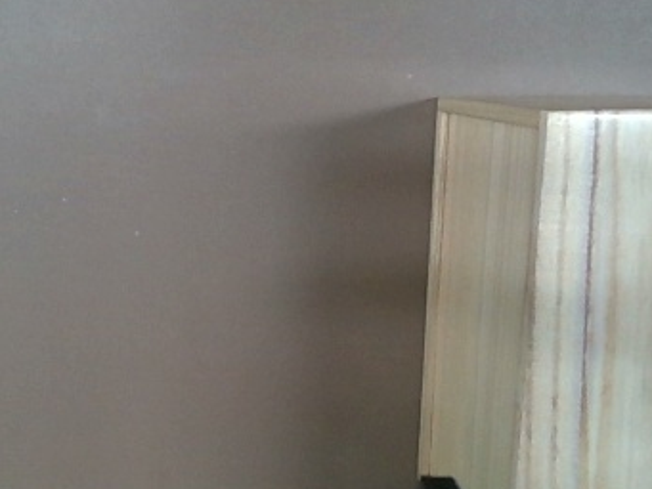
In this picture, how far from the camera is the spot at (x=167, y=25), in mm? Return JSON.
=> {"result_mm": 579}
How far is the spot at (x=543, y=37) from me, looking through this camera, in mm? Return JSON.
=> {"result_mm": 623}
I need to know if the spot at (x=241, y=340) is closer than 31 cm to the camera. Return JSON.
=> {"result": false}
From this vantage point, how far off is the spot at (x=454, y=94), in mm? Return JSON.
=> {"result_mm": 623}
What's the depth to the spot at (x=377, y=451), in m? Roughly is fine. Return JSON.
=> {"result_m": 0.69}
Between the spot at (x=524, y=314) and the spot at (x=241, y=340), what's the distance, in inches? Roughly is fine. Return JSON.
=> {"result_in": 11}
